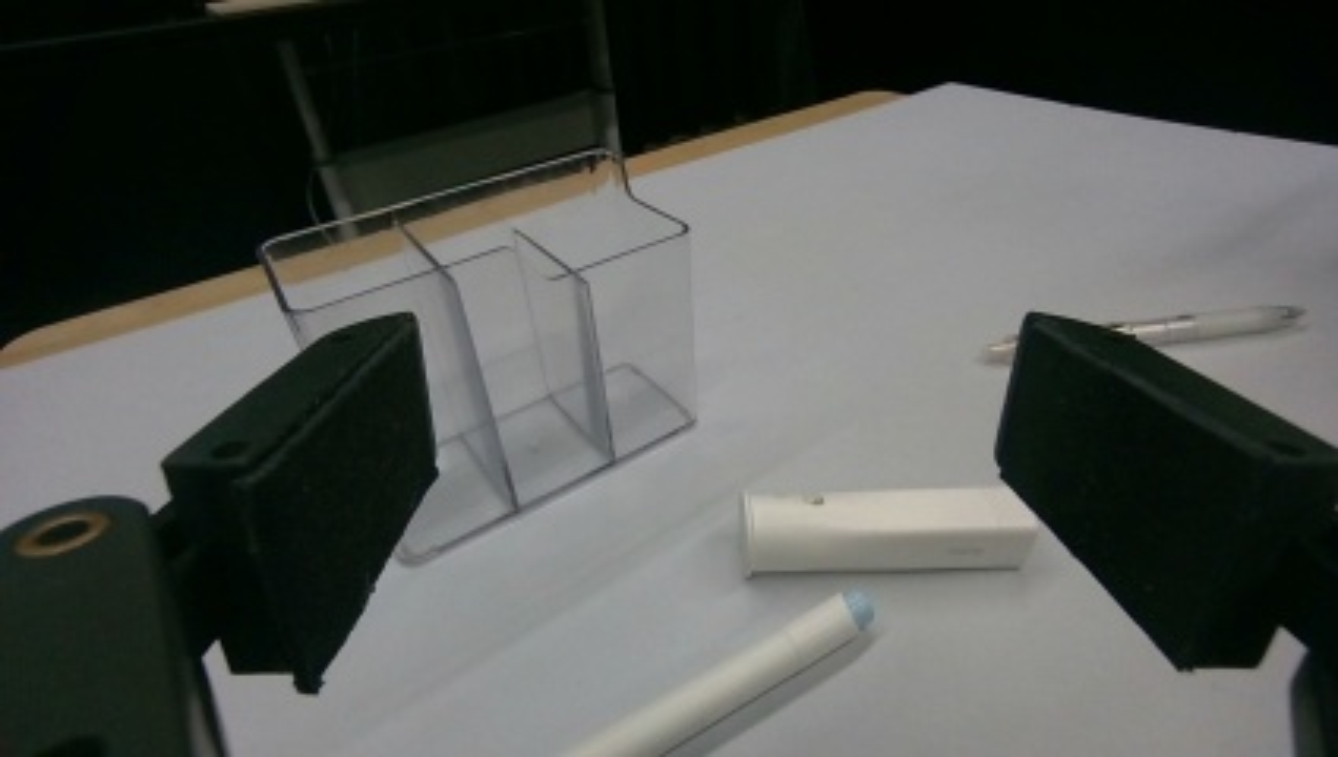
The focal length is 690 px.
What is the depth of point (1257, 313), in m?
0.31
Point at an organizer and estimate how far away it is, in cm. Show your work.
Pixel: (569, 383)
Edge pixels: (447, 191), (582, 476)
Size in the image = √((582 - 447)² + (476 - 191)²) = 315 px
Actual size ≈ 11.5 cm
Depth = focal length · actual size / size in the image = 690 · 11.5 / 315 = 25.2 cm
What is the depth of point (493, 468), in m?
0.23
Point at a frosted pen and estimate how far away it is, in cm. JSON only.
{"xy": [818, 632], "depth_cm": 19.5}
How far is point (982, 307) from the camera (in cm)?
34.6
